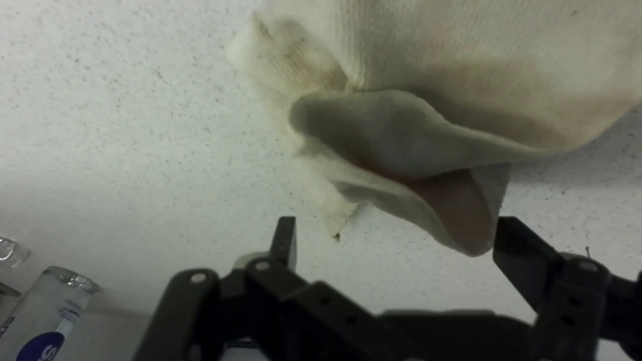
**Question:** Compare the depth of pixel (x=174, y=224) and pixel (x=432, y=246); which is closer to the camera?
**Answer:** pixel (x=432, y=246)

**Question:** how far away is pixel (x=457, y=109) from the camera in this shot
In cm, please. Leave out the unit.
**Answer:** 15.9

**Question:** Depth to pixel (x=310, y=259), please. In cm, please. Leave out the unit.
**Answer:** 33.5

**Question:** How far back from the lens is pixel (x=184, y=254) (cm)? Leave out the unit.
**Answer:** 39.0

